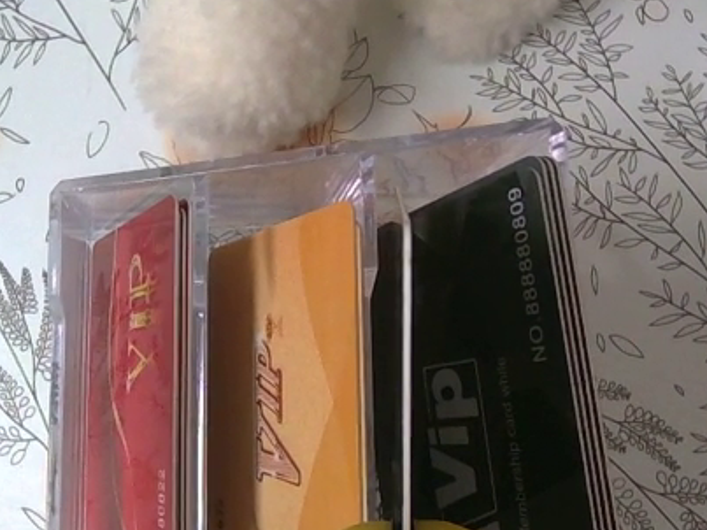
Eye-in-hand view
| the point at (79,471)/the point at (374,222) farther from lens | The point at (79,471) |
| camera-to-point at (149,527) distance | 13 centimeters |
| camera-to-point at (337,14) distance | 15 centimeters |
